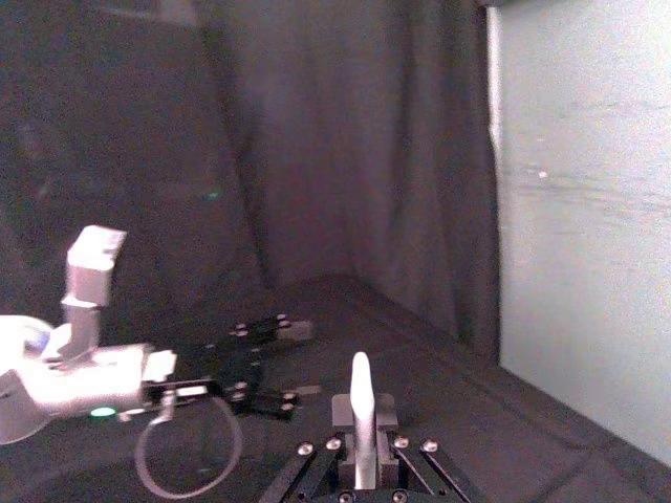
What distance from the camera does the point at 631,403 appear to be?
0.68 m

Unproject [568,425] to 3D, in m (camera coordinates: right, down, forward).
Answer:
(0.231, 0.172, 0.405)

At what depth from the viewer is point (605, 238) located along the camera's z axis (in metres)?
0.66

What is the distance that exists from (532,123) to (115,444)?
785mm

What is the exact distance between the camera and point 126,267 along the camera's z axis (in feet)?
2.47

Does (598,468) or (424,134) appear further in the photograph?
(424,134)

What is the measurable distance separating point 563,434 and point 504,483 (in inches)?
3.42

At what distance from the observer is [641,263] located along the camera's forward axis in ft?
2.02

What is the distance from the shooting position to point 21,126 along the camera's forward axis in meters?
0.64

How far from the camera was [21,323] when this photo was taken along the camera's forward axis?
0.37 meters

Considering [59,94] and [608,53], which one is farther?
[59,94]

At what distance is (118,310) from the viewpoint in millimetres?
775

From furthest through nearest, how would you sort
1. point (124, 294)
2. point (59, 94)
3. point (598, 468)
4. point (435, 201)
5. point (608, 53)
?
point (435, 201) > point (124, 294) > point (59, 94) > point (608, 53) > point (598, 468)

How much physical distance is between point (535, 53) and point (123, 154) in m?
0.71

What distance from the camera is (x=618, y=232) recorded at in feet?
2.08

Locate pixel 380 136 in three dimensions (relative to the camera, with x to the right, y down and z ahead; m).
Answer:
(0.087, -0.223, 0.798)

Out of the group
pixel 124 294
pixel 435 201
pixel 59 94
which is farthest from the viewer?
pixel 435 201

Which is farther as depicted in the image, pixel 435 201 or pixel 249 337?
pixel 435 201

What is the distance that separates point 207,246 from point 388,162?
0.39 m

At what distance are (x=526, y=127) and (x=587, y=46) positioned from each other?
15.4 cm

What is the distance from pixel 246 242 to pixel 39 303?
0.38m

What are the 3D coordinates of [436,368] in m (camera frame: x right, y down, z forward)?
(0.130, 0.149, 0.528)

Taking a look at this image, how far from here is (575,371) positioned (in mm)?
767
